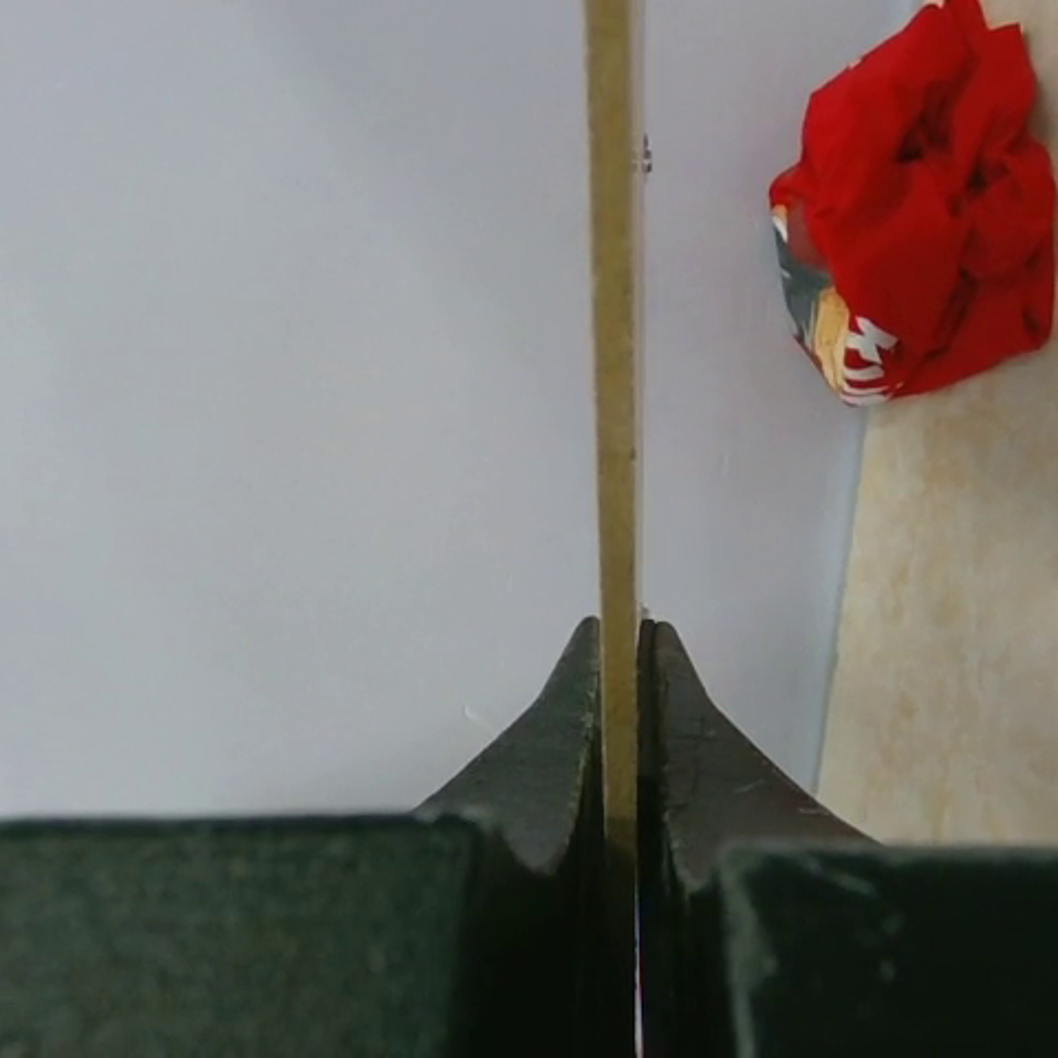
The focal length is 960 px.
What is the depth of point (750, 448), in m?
0.701
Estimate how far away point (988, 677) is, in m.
0.541
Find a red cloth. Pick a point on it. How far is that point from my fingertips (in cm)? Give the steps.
Where the fingertips would meet: pixel (633, 653), depth ≈ 14.9 cm
Red cloth: pixel (918, 192), depth ≈ 54.0 cm
Forward = object depth - fingertip depth = 54.0 - 14.9 = 39.1 cm
Right of the fingertips ≈ 16.2 cm
Down from the fingertips ≈ -21.1 cm
Straight-line distance = √(forward² + right² + down²) = √(39.1² + 16.2² + (-21.1)²) = 47.3 cm
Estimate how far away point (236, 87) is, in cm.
57.8
